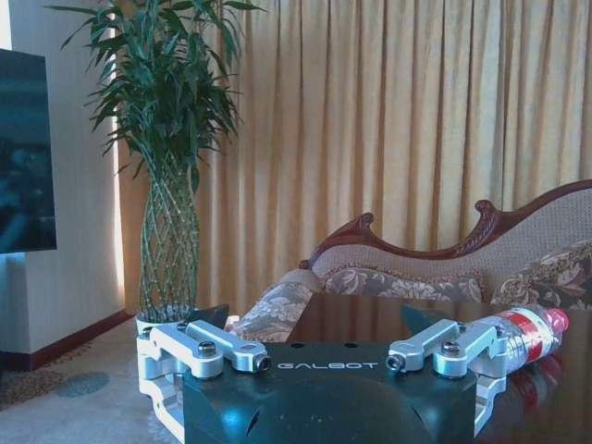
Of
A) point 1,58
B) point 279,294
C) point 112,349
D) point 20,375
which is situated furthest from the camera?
point 112,349

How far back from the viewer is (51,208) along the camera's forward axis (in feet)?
5.93

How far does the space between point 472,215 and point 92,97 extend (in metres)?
2.51

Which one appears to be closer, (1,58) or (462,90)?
(1,58)

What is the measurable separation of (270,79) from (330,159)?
0.67 m

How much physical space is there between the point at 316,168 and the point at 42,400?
194.5 centimetres

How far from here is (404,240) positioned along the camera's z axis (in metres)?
2.32

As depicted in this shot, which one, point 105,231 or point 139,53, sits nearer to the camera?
point 139,53

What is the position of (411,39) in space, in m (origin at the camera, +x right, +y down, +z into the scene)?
(0.694, -1.150, 2.218)

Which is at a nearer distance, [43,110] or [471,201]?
[43,110]

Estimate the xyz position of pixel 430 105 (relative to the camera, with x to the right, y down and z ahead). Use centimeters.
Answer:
(81.4, -74.2, 222.5)

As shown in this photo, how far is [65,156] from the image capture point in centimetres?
218.2

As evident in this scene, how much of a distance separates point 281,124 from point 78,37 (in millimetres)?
1330

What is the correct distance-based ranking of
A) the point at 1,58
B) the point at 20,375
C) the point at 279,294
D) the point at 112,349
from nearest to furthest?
the point at 279,294 < the point at 1,58 < the point at 20,375 < the point at 112,349

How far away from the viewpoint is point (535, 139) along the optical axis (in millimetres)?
2189

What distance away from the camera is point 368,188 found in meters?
2.34

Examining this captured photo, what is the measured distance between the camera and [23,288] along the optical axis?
6.457 ft

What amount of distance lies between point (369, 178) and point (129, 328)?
6.440 ft

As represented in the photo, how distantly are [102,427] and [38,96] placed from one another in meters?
1.57

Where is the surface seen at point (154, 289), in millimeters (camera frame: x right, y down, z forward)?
(-778, 337, 1965)

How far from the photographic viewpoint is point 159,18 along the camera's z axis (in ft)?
6.04

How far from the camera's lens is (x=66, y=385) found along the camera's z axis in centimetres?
187.0

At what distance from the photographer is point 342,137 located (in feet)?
7.73
